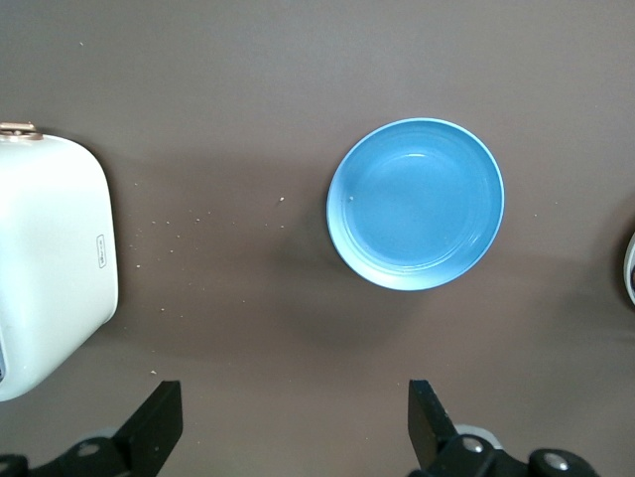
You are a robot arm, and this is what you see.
For the spot at (371, 381) and the spot at (471, 18), whose distance to the camera is larger? the spot at (371, 381)
Please give distance of the spot at (371, 312) from the spot at (385, 334). about 3.9 cm
Which has the larger depth value, the spot at (408, 249) or the spot at (605, 445)? the spot at (605, 445)
From this vantage point, how far off is the spot at (510, 325)? about 50.7 cm
How far does the camera sit from the spot at (385, 334)? about 51.0 cm
Can you tell how far the spot at (371, 312) is from the camera? about 49.9 cm
How far is the spot at (471, 18) to the spot at (510, 325)? about 37.2 cm
